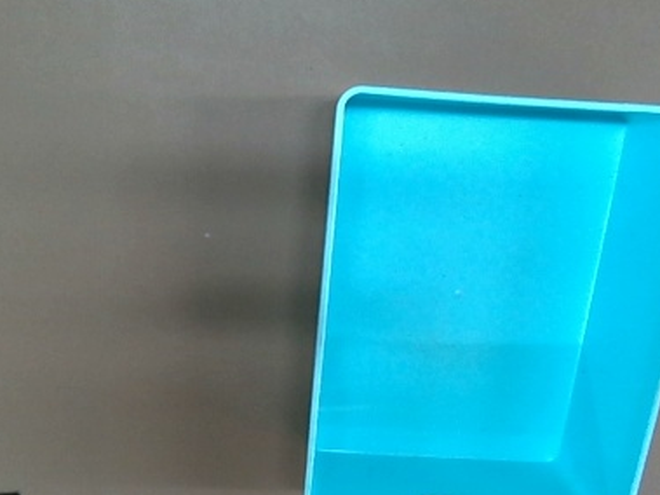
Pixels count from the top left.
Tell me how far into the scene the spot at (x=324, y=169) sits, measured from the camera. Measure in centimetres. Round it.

52

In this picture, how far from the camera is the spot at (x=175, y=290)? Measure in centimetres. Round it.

53

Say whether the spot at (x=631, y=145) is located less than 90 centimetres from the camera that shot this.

Yes

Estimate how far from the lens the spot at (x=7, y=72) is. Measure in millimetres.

478

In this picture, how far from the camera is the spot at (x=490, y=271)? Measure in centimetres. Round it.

55

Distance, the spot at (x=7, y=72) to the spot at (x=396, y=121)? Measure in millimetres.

288

